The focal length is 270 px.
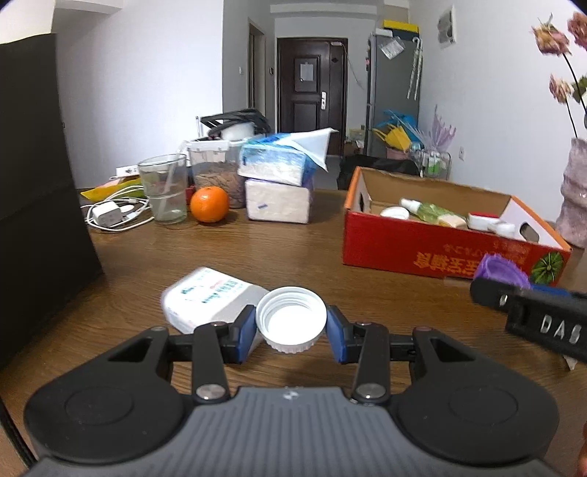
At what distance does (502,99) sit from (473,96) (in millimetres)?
388

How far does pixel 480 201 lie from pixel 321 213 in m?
0.315

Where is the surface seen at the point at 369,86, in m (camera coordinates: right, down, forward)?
(0.830, -1.701, 2.520)

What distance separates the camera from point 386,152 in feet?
8.770

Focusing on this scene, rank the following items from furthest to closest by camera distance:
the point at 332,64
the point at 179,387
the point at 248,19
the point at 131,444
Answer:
1. the point at 332,64
2. the point at 248,19
3. the point at 179,387
4. the point at 131,444

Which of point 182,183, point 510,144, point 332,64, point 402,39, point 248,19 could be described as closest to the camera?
point 182,183

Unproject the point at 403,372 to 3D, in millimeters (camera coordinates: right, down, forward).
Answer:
(90, 103, 191)

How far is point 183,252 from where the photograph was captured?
1.159 ft

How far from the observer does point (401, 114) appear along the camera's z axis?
227.6cm

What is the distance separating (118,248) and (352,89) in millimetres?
4596

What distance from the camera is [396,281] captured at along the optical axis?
299mm

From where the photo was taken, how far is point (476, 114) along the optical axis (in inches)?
50.54

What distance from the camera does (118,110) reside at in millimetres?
2449

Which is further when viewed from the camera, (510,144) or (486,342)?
(510,144)

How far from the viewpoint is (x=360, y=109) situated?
4.097 meters

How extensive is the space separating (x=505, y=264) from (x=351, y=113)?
182.70 inches

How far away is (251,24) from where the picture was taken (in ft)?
8.633

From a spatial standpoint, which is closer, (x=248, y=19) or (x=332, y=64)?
(x=248, y=19)

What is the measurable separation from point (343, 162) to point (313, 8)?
11.926ft

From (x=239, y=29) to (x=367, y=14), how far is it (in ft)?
7.503

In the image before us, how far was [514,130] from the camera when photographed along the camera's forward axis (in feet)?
3.002

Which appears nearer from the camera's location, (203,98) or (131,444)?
(131,444)

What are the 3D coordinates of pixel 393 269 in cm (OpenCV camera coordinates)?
(12.1, 2.9, 31.1)
